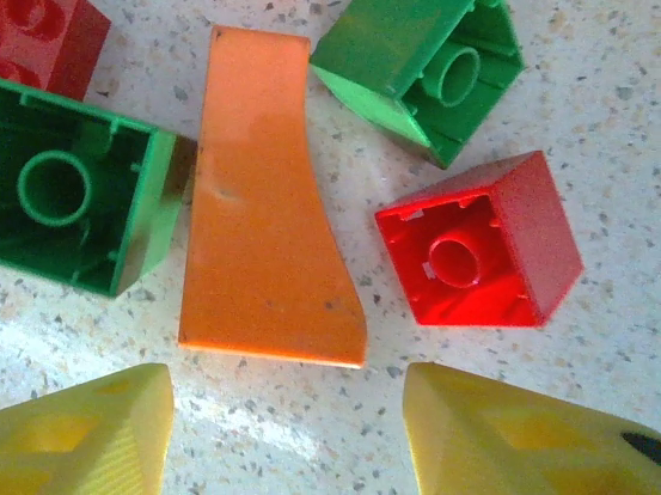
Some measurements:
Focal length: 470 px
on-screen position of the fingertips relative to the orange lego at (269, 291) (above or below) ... below
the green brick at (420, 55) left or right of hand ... right
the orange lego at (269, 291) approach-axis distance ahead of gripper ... 8 millimetres
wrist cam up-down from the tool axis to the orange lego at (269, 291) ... 17 millimetres up
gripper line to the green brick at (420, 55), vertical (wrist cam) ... 60 millimetres up
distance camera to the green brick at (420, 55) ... 90 millimetres
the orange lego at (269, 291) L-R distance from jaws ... 4 millimetres to the left
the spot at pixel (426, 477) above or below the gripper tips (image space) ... below
